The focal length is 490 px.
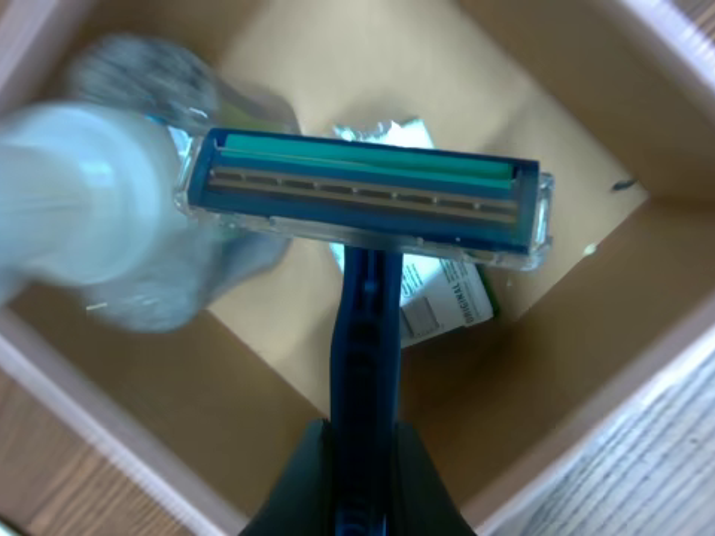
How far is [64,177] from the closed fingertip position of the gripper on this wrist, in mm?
78

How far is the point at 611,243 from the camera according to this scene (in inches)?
8.14

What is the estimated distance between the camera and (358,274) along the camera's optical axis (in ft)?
0.249

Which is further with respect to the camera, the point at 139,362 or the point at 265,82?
the point at 265,82

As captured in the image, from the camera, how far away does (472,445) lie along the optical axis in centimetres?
17.4

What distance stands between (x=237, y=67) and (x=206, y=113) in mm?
105

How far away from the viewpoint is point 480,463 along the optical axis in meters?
0.161

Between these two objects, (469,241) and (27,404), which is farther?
(27,404)

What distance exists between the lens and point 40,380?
0.147 metres

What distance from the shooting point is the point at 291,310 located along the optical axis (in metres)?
0.239

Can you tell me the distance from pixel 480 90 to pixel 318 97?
72mm

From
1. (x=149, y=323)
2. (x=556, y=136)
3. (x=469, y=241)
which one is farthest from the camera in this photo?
(x=556, y=136)

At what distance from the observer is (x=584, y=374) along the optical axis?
0.149m

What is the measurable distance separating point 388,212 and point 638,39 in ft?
0.305

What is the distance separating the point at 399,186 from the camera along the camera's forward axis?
0.221 ft

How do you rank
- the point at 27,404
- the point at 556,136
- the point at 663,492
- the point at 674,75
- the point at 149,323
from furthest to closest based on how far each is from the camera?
the point at 27,404 > the point at 663,492 > the point at 556,136 > the point at 149,323 > the point at 674,75

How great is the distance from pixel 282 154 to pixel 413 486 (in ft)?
0.167

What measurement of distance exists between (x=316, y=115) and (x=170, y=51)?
0.310ft

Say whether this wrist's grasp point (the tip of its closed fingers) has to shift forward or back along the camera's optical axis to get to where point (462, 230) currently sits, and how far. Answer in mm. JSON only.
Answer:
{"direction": "back", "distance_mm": 30}

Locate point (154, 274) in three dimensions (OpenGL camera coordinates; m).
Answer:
(-0.052, -0.002, -0.124)

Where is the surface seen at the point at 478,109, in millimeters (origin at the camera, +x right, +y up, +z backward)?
(53, 69, -210)

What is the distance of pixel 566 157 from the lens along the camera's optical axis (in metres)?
0.208

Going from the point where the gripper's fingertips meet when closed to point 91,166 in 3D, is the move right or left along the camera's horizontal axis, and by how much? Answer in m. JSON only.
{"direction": "left", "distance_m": 0.056}

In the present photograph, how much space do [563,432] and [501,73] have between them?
0.148 metres

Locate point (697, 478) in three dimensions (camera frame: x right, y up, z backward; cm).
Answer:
(16.5, -10.3, -22.9)

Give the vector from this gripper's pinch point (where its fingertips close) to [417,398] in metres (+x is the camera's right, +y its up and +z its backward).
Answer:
(0.029, -0.030, -0.143)

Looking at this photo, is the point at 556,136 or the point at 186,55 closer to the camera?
the point at 186,55
